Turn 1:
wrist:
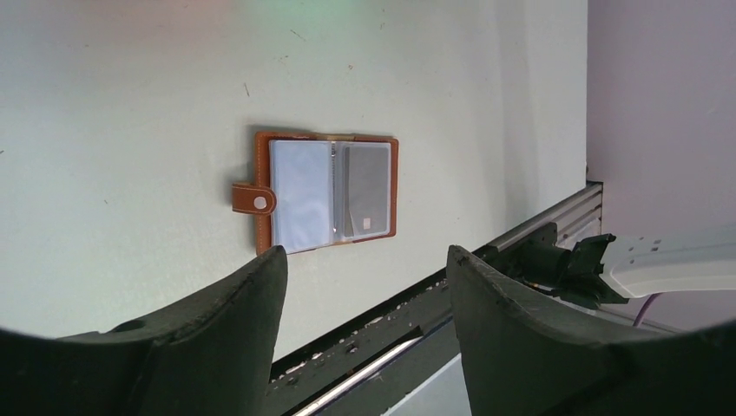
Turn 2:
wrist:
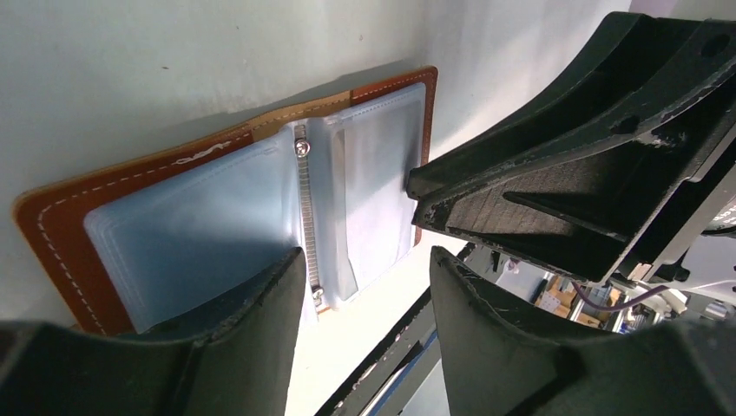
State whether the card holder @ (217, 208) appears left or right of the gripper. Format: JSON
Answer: {"result": "left"}
